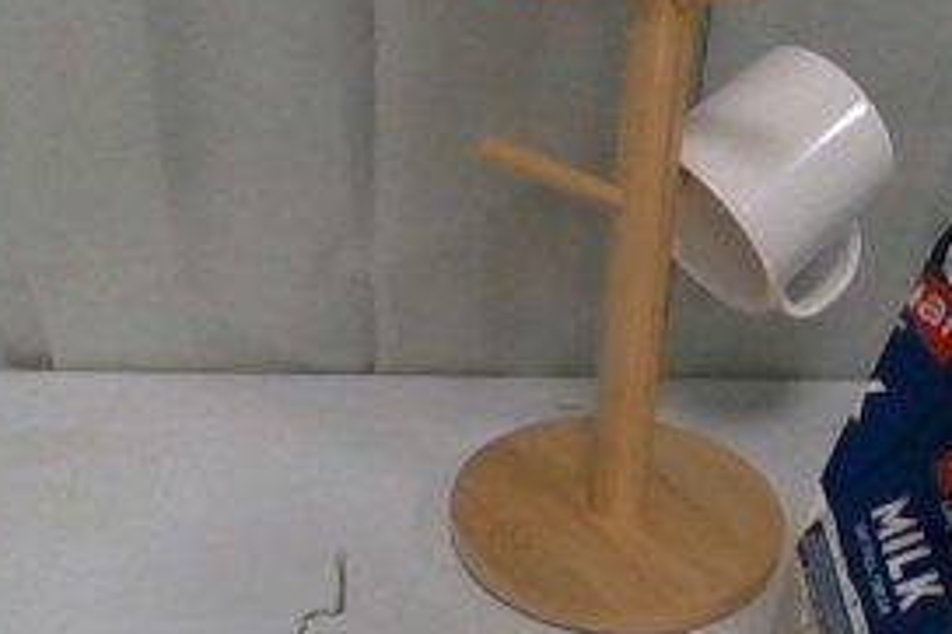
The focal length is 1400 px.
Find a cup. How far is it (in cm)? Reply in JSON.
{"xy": [789, 148], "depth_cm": 46.0}
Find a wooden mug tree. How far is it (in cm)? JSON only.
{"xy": [617, 523], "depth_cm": 51.8}
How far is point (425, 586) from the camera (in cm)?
50.9
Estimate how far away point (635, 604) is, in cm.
48.5
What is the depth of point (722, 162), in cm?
45.8
